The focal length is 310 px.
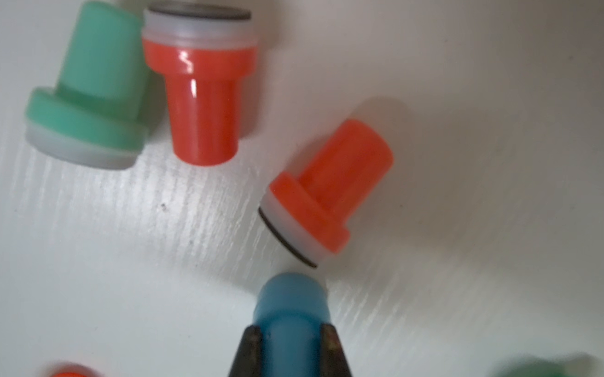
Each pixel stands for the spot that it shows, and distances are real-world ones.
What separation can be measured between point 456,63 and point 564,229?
0.067 metres

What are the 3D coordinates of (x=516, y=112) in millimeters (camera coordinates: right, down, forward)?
(64, -21, 94)

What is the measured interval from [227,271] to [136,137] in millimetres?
52

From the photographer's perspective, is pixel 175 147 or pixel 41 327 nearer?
pixel 175 147

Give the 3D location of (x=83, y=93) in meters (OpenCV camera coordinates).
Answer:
(-0.048, -0.020, 0.065)

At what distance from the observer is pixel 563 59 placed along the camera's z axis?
9.0cm

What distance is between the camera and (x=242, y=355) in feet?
0.255

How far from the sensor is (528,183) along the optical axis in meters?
0.102

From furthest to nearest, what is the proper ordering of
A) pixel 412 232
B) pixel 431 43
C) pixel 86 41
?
pixel 412 232
pixel 431 43
pixel 86 41

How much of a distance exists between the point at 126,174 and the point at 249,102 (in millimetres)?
42

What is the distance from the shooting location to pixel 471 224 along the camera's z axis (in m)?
0.106

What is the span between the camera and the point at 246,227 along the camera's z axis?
100 mm

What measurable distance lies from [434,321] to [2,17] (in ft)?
0.518

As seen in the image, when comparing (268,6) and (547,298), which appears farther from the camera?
(547,298)

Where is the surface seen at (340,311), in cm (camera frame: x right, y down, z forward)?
(1.4, 4.1, 11.4)

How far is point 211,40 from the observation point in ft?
0.206

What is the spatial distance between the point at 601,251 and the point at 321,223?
0.107 m

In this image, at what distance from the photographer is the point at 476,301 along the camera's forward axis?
11.7 centimetres

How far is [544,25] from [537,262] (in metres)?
0.073

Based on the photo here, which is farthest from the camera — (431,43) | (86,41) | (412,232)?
(412,232)

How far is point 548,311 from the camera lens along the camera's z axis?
0.120 metres

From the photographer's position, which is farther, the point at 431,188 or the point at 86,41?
the point at 431,188

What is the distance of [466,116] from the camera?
93mm
